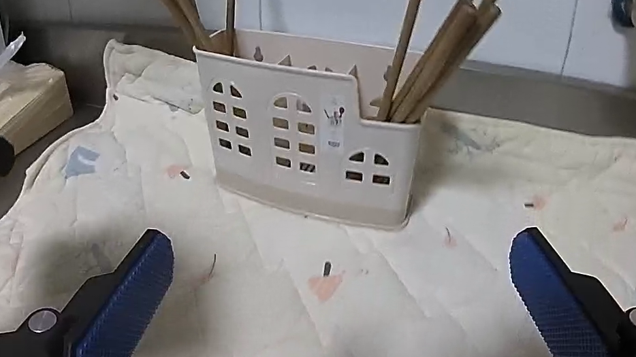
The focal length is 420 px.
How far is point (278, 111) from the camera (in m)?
0.328
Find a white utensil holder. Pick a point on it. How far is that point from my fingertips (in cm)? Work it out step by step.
Where the fingertips would meet: at (342, 231), depth ≈ 12.9 cm
White utensil holder: at (289, 103), depth ≈ 32.0 cm
Ahead = object depth - fingertip depth = 32.0 - 12.9 = 19.1 cm
Right of the fingertips ≈ -3.9 cm
Down from the fingertips ≈ -4.7 cm
Straight-line distance = sqrt(ahead^2 + right^2 + down^2) = sqrt(19.1^2 + (-3.9)^2 + (-4.7)^2) = 20.1 cm
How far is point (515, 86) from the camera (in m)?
0.387
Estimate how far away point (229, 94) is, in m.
0.340
